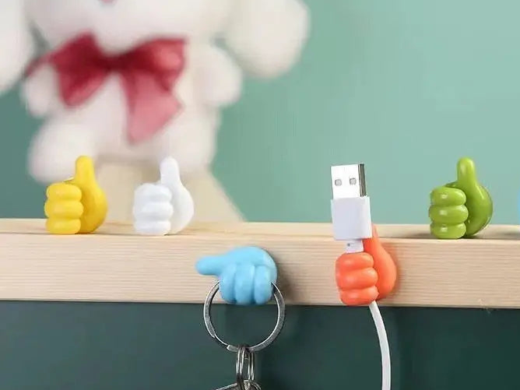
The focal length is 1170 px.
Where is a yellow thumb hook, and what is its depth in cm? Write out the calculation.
Position in the image: (76, 202)
Edge pixels: (62, 233), (92, 159)
Span in the image = sqrt((92 - 62)**2 + (233 - 159)**2) = 80 px
Physical span ~ 3.2 cm
Distance = focal length * physical span / span in the image = 1170 * 3.2 / 80 = 46.8 cm
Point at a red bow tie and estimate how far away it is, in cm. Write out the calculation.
Position in the image: (133, 74)
Edge pixels: (38, 60), (181, 105)
Span in the image = sqrt((181 - 38)**2 + (105 - 60)**2) = 150 px
Physical span ~ 8.9 cm
Distance = focal length * physical span / span in the image = 1170 * 8.9 / 150 = 69.4 cm
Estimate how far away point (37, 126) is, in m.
0.71
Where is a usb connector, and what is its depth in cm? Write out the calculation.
Position in the image: (350, 206)
Edge pixels: (346, 165), (355, 251)
Span in the image = sqrt((355 - 346)**2 + (251 - 165)**2) = 86 px
Physical span ~ 3.1 cm
Distance = focal length * physical span / span in the image = 1170 * 3.1 / 86 = 42.2 cm
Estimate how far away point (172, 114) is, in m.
0.69
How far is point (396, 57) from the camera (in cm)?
67.6
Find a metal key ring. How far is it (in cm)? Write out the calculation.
Position in the image: (251, 346)
Edge pixels: (203, 319), (283, 322)
Span in the image = sqrt((283 - 203)**2 + (322 - 319)**2) = 80 px
Physical span ~ 3.0 cm
Distance = focal length * physical span / span in the image = 1170 * 3.0 / 80 = 43.9 cm
